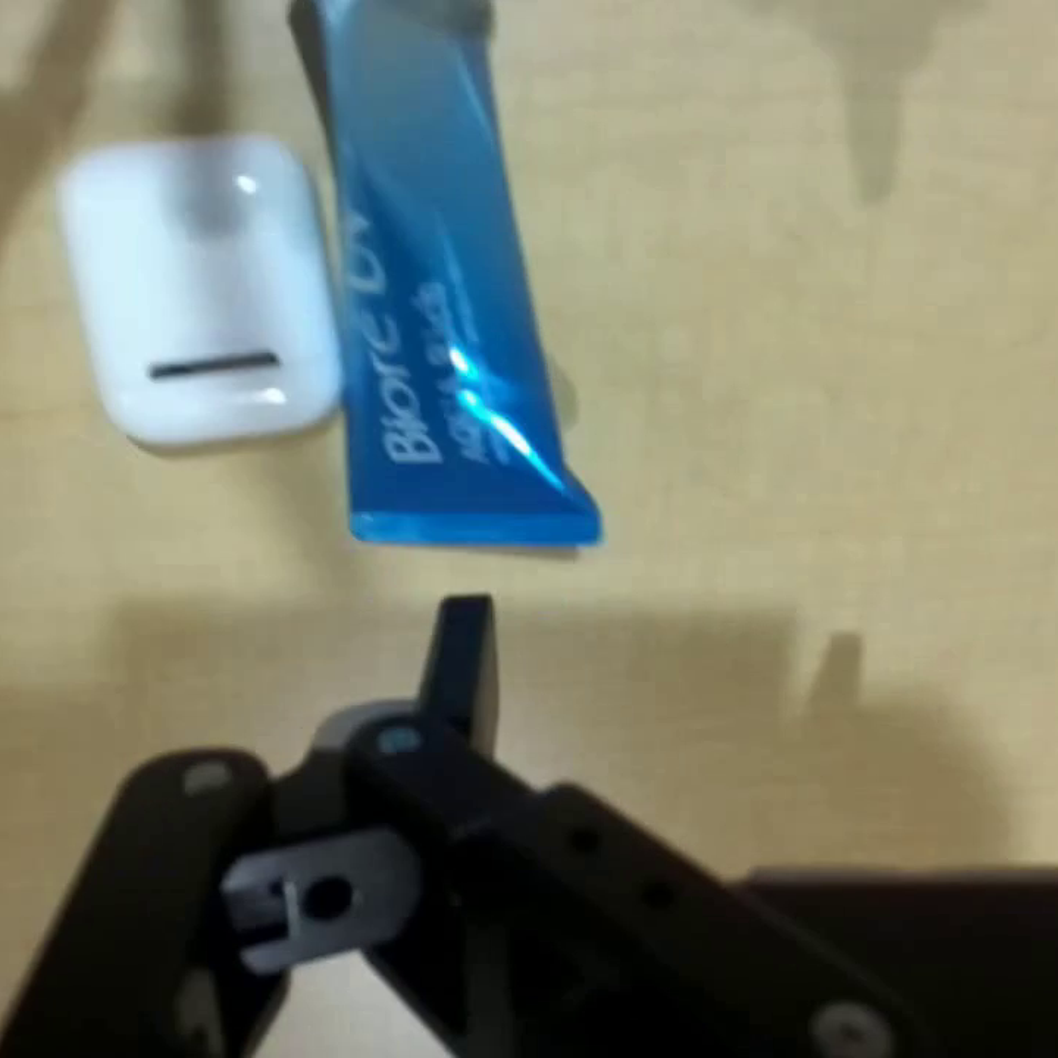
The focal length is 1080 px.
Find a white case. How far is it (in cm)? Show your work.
Position in the image: (196, 296)
Edges: (176, 139), (226, 441)
Apparent span = √((226 - 176)² + (441 - 139)²) = 306 px
Physical span ≈ 5.3 cm
Distance = focal length × physical span / apparent span = 1080 × 5.3 / 306 = 18.7 cm
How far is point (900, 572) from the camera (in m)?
0.258
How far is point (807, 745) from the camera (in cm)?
26.9
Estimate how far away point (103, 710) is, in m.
0.230
